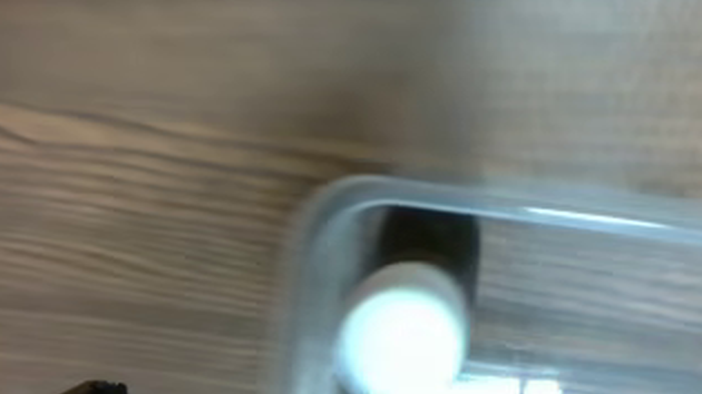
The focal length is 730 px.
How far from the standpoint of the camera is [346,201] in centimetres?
28.0

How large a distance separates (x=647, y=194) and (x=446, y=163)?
78 millimetres

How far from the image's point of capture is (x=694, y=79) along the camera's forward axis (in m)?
0.254

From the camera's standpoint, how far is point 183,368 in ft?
0.988

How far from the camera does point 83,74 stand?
284 mm

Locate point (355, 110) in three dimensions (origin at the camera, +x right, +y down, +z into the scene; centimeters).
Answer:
(0.3, -3.3, 27.3)

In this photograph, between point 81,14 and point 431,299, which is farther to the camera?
point 81,14

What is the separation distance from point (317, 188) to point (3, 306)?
0.131 m

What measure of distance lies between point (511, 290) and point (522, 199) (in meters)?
0.036

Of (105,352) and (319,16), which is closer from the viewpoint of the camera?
(319,16)

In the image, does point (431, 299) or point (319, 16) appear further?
point (319, 16)

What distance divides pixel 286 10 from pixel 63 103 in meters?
0.090

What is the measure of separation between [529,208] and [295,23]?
0.111 meters

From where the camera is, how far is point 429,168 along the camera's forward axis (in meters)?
0.273

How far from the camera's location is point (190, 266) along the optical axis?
0.960ft

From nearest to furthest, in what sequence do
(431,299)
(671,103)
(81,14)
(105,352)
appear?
(431,299), (671,103), (81,14), (105,352)

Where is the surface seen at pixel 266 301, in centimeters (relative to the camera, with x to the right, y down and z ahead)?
(-3.1, 4.0, 29.2)

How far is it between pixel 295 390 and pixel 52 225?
0.112 meters

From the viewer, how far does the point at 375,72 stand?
0.269 metres

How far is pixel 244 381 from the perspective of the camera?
11.78 inches

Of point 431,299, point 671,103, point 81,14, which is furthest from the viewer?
point 81,14

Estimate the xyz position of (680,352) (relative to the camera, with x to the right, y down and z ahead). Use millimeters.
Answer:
(131, 63, 274)

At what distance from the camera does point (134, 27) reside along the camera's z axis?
0.911ft
